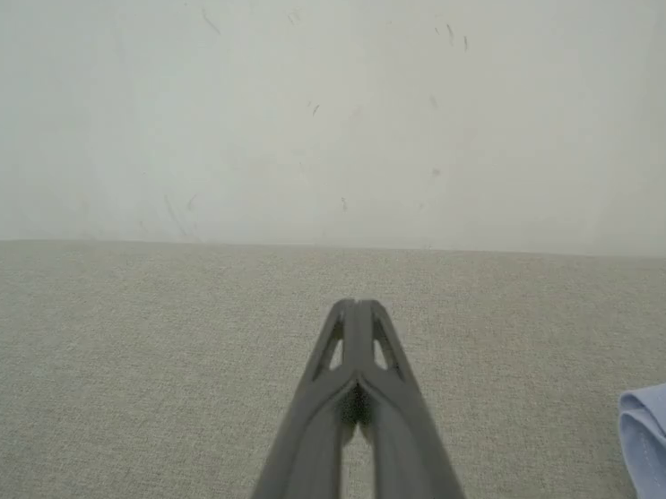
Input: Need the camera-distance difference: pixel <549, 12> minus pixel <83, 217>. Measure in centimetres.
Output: about -27.9 centimetres
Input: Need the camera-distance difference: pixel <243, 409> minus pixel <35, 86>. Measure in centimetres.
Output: about -34.5 centimetres
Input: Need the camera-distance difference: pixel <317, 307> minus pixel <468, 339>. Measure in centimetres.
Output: about 4.9 centimetres
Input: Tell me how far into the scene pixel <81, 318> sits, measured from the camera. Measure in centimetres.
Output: about 37.5 centimetres
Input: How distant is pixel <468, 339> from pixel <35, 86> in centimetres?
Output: about 65.3 centimetres
